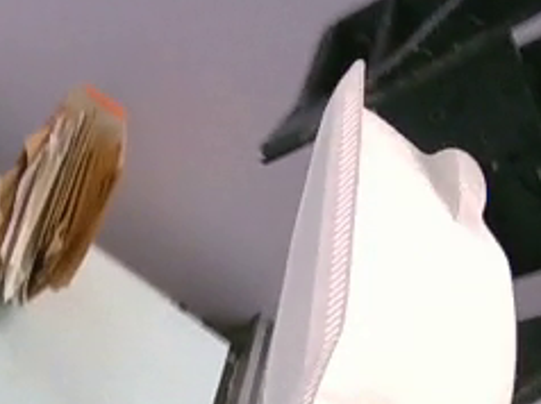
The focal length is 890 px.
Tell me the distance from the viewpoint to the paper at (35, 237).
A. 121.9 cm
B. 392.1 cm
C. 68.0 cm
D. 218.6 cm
C. 68.0 cm
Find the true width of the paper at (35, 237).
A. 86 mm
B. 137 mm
A. 86 mm
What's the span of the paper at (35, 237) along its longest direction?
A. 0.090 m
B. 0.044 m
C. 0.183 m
C. 0.183 m
